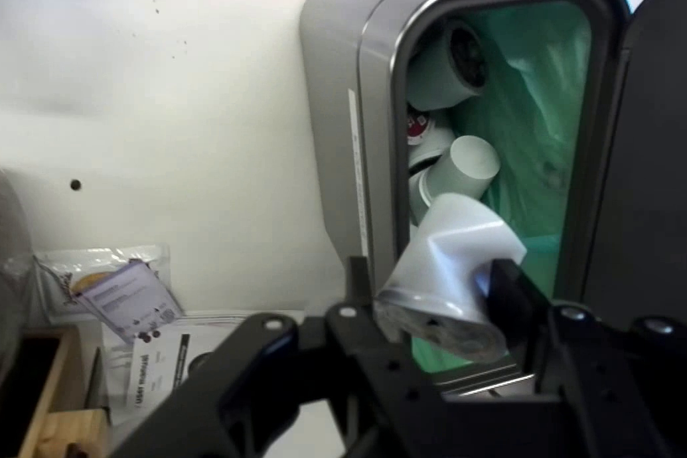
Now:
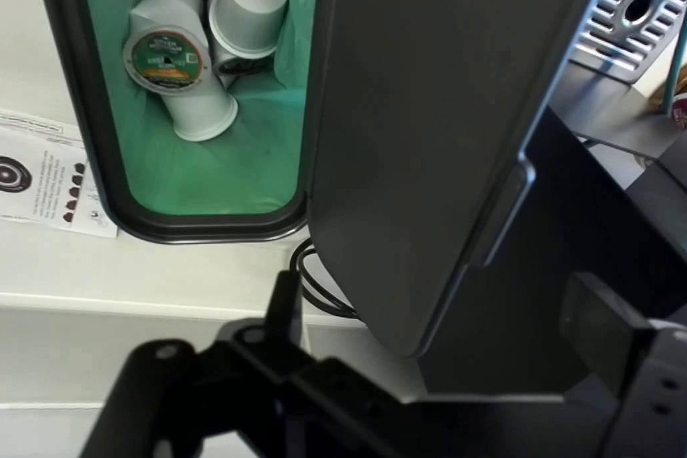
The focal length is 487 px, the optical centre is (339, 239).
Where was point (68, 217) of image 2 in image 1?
hidden
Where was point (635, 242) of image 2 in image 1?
out of view
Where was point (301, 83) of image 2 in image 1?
[546, 230]
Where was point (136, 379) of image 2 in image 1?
on the gripper
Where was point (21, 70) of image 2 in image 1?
[229, 273]
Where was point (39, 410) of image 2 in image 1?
out of view
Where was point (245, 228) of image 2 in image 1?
[508, 369]
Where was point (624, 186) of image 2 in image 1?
out of view
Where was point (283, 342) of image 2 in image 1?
on the gripper
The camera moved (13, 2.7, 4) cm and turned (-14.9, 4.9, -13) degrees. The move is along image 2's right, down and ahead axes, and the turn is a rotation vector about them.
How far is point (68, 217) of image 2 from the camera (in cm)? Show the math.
Match in image 1: hidden, so can't triangulate
Depth ≈ 51.6 cm
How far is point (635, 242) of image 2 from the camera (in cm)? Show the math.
Match in image 1: out of view, so can't triangulate
Depth ≈ 25.7 cm
